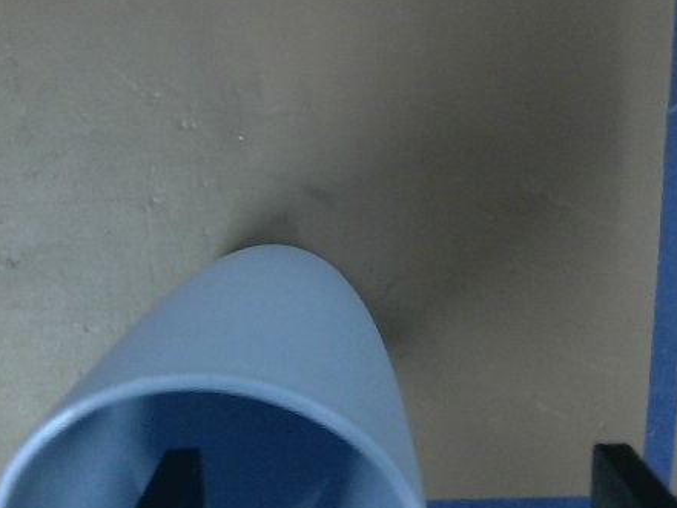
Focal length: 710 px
Estimate the camera's range to the spot at pixel <577, 284>. A rough figure will do.

22 cm

Estimate the camera's range to the spot at pixel <645, 384>. A rough figure will do.

23 cm

Estimate the camera's range to the spot at pixel <82, 356>. A rough figure will do.

23 cm

Estimate the camera's range to the spot at pixel <229, 95>. A rough figure will do.

20 cm

Estimate the camera's range to the spot at pixel <622, 396>. A rough figure will do.

23 cm

Estimate the camera's range to the spot at pixel <542, 54>. A rough figure will do.

20 cm

How far off is the spot at pixel <550, 192> from the spot at pixel <622, 396>? A rough figure will do.

7 cm

